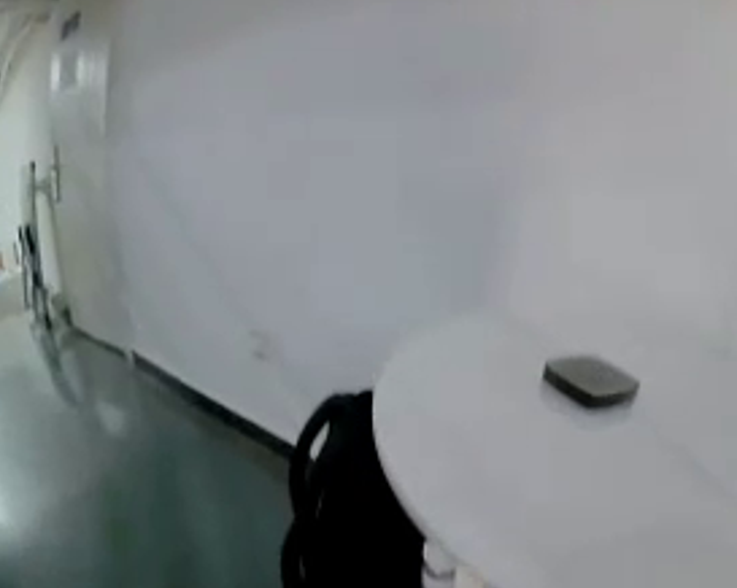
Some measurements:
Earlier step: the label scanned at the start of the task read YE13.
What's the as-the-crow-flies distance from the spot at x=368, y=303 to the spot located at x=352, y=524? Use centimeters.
50.4 cm
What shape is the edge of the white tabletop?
Rounded and curved
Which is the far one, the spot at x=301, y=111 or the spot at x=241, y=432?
The spot at x=241, y=432
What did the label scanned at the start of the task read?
The label read YE13.
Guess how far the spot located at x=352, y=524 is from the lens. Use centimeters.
82.1 cm
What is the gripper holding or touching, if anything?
No gripper is visible, and nothing is seen being held.
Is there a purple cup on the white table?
No, there is no purple cup on the table.
